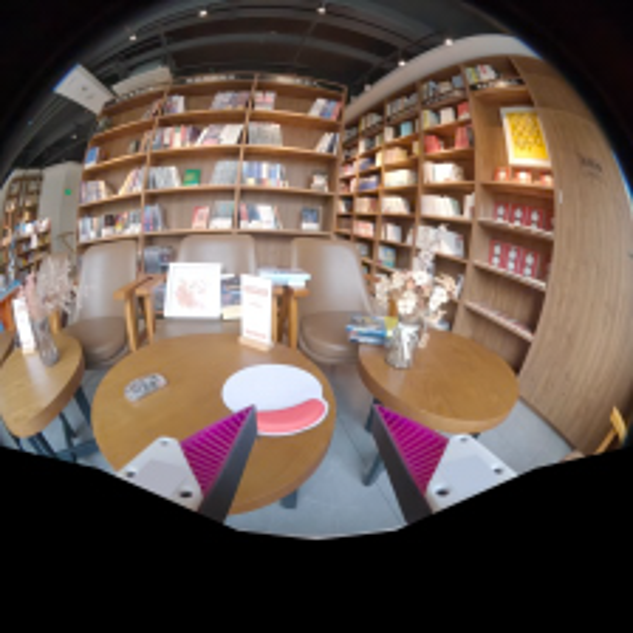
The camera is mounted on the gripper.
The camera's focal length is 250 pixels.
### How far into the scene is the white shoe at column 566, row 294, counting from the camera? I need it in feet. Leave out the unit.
Can't see any white shoe

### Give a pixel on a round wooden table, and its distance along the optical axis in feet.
column 176, row 413, 1.4 ft

